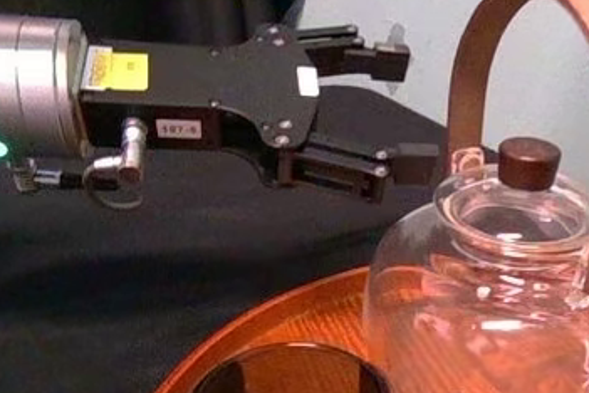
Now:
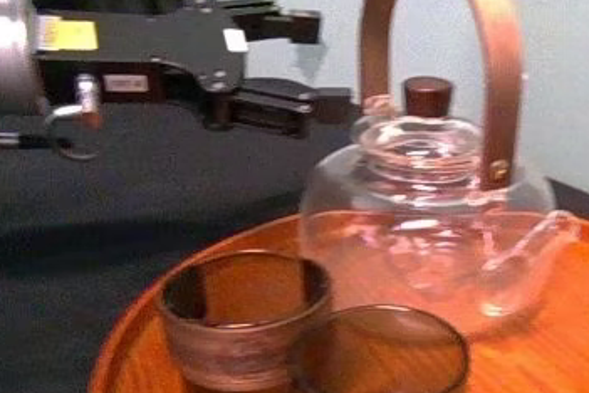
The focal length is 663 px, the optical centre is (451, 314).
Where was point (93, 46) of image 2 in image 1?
[144, 85]
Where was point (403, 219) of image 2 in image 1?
[485, 316]
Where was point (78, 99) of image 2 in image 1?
[122, 148]
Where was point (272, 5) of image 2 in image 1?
[355, 37]
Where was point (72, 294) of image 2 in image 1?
[112, 347]
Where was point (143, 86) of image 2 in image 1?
[198, 133]
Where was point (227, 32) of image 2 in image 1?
[299, 71]
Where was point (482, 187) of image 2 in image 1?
out of view
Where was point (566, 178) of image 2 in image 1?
out of view
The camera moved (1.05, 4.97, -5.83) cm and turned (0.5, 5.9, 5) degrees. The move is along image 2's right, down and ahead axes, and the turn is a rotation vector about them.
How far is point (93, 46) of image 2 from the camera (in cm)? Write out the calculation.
Same point in image 1: (144, 85)
Lens distortion: small
Without the rotation = (144, 85) rotated by (-0.5, -5.9, -5) degrees = (38, 111)
Shift in y = 111 - 46 = 65 px
Pixels from centre = 111 - 314 = -203 px
Depth = (focal length · move down - pixels from centre · move ahead) / shift = (663 · 4.97 - (-203) · (-5.83)) / 65 = (3295.11 - 1183.49) / 65 = 2111.62 / 65 = 32.5 cm
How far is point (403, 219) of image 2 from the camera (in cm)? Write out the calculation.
Same point in image 1: (485, 316)
Lens distortion: small
Without the rotation = (485, 316) rotated by (-0.5, -5.9, -5) degrees = (417, 322)
Shift in y = 322 - 219 = 103 px
Pixels from centre = 322 - 314 = 8 px
Depth = (focal length · move down - pixels from centre · move ahead) / shift = (663 · 4.97 - 8 · (-5.83)) / 103 = (3295.11 - (-46.64)) / 103 = 3341.75 / 103 = 32.4 cm
